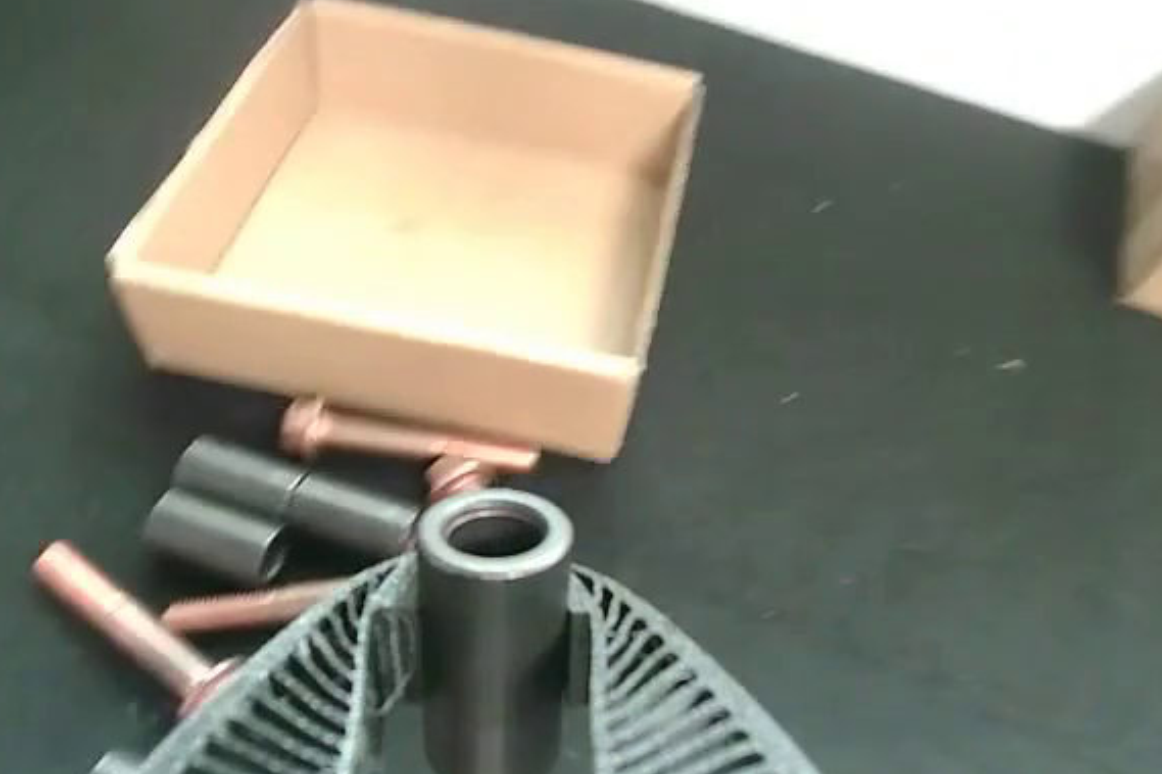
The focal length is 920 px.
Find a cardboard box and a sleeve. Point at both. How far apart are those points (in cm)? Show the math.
Cardboard box: at (389, 370), depth ~ 26.9 cm
Sleeve: at (491, 636), depth ~ 11.8 cm
Difference across the image ~ 6.1 cm
Depth difference = 26.9 - 11.8 = 15.1 cm
Total distance = sqrt(difference across the image**2 + depth difference**2) = sqrt(6.1**2 + 15.1**2) = 16.3 cm
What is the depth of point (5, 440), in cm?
27.7
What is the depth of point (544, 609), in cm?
11.9
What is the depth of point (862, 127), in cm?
41.7
